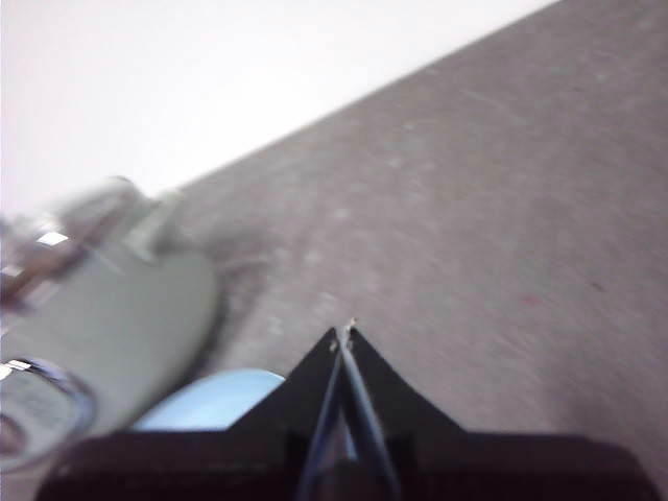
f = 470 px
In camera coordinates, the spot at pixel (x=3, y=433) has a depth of 0.310 metres.
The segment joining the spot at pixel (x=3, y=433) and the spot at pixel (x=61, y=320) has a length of 0.082 metres.
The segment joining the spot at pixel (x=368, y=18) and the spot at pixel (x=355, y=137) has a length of 0.186 metres.
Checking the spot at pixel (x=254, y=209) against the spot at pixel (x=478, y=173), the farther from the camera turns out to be the spot at pixel (x=254, y=209).
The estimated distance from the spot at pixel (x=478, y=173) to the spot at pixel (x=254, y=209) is 0.312 metres.
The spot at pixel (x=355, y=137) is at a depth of 0.635 metres.
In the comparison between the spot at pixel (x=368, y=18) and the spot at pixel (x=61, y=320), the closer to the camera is the spot at pixel (x=61, y=320).
